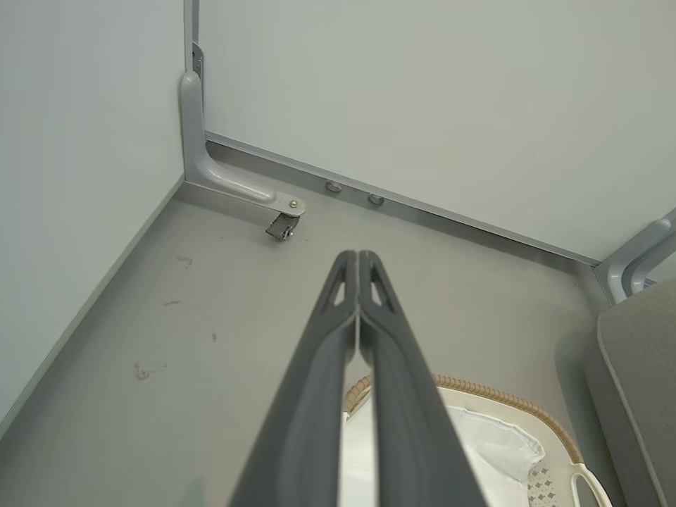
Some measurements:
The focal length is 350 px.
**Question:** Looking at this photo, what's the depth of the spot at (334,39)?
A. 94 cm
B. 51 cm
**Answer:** B

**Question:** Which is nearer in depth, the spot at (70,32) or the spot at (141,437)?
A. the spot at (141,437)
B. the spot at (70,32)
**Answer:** B

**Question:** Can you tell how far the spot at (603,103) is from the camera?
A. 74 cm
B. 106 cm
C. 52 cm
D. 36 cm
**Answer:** C

